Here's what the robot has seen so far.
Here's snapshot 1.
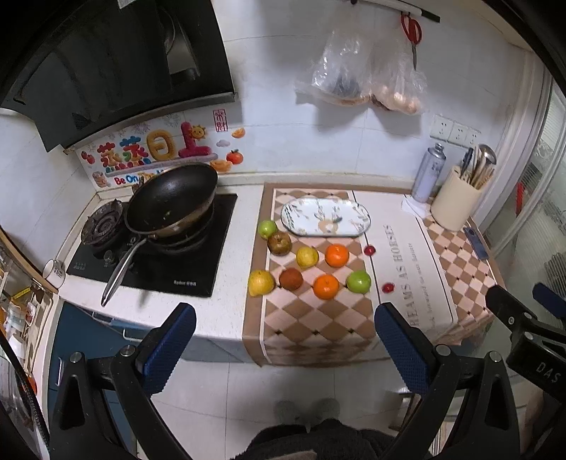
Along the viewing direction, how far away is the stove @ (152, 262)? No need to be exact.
572 millimetres

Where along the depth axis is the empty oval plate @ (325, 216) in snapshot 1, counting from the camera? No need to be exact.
667 millimetres

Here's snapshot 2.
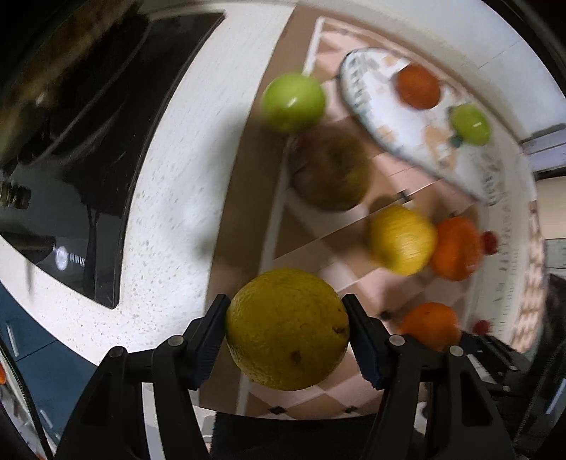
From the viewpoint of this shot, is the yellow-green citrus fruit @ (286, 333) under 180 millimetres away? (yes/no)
yes

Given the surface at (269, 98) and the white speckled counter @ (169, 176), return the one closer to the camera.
the surface at (269, 98)

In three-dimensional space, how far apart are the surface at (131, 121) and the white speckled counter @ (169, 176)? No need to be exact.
86 millimetres

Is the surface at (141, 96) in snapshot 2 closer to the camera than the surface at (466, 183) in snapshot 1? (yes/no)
yes

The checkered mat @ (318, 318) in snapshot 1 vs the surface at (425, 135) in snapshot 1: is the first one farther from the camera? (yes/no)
no

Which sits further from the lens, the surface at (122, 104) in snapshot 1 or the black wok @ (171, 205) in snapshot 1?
the black wok @ (171, 205) in snapshot 1

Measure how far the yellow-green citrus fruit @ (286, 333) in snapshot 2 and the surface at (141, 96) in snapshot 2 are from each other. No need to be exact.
255 millimetres

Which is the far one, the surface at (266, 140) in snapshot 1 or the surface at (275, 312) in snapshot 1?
the surface at (266, 140) in snapshot 1

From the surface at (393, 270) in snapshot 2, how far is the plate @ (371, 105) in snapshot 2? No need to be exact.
163 millimetres

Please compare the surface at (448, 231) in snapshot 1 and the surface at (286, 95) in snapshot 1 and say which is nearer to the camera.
the surface at (286, 95) in snapshot 1

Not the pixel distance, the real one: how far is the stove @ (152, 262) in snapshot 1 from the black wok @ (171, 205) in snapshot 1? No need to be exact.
197 millimetres

